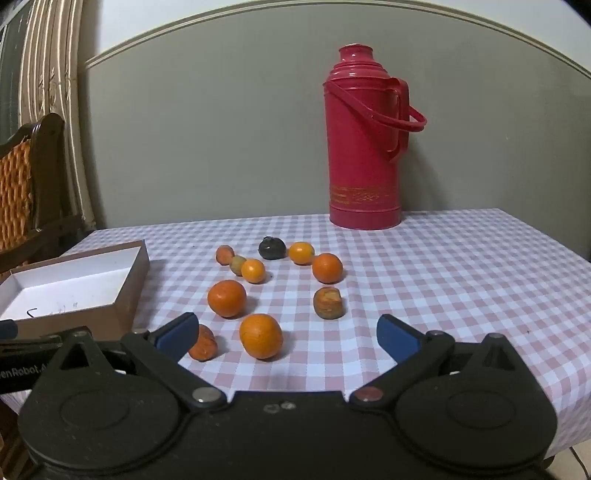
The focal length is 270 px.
Is the spot at pixel (279,241) located more distant from the camera compared to the spot at pixel (477,220)? (yes/no)
No.

depth check: the spot at pixel (252,123) beyond the spot at pixel (333,261)? (yes/no)
Yes.

What's the spatial distance between the spot at pixel (333,261) and the spot at pixel (252,123)? Roughly is fine. Don't use digits.
Forty-three centimetres.

what depth is the spot at pixel (325,248) at
Roughly is fine. Don't use digits.
Forty-four centimetres.

What depth does the camera see the spot at pixel (434,133) at? Roughly is fine. Don't use digits.
Fifty-five centimetres.

What depth would a depth sensor at the camera report for the spot at pixel (461,48)? Roughly is fine. Don't use digits.
Forty-five centimetres.

